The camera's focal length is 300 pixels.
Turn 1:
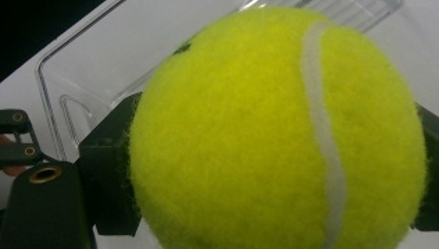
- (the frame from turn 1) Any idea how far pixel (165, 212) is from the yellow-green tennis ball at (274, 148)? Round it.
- 1 inch
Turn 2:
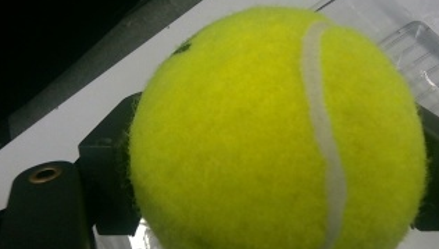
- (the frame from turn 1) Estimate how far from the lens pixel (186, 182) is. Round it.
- 2 inches
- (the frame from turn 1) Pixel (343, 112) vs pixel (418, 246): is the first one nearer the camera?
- Yep
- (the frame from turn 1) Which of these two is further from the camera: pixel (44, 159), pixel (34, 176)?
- Pixel (44, 159)
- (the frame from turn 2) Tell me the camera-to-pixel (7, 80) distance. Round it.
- 45 inches
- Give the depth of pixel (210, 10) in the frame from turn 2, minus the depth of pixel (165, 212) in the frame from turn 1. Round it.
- 8 inches
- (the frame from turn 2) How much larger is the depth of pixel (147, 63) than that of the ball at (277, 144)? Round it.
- 9 inches
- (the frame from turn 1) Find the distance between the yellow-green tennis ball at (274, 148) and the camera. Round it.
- 2 inches
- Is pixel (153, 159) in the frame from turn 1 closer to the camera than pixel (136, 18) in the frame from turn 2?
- Yep
